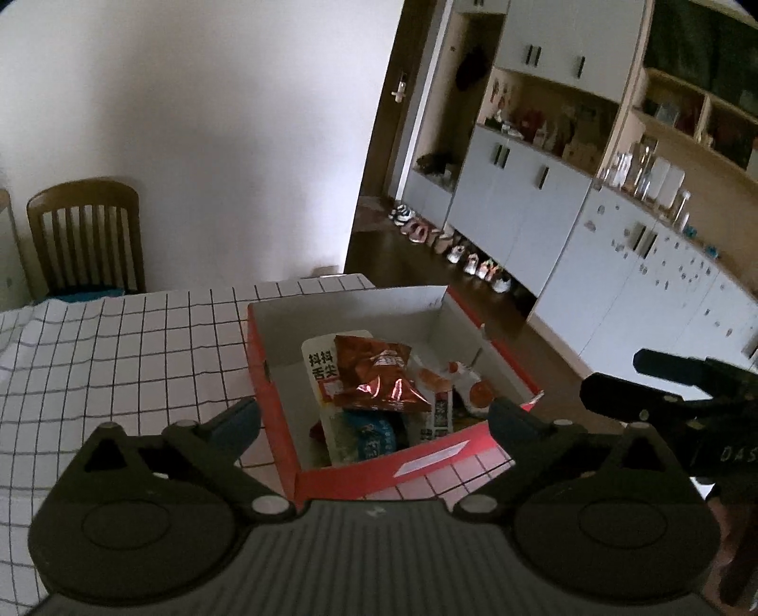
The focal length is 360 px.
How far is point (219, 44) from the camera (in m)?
0.705
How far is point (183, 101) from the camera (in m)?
0.770
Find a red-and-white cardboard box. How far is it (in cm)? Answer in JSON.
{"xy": [430, 319], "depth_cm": 52.3}
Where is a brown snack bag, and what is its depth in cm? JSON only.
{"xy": [369, 364], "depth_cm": 31.2}
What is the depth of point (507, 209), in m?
2.046
